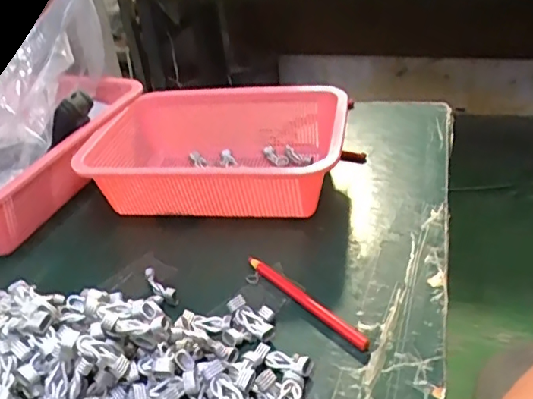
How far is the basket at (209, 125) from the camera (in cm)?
61.3
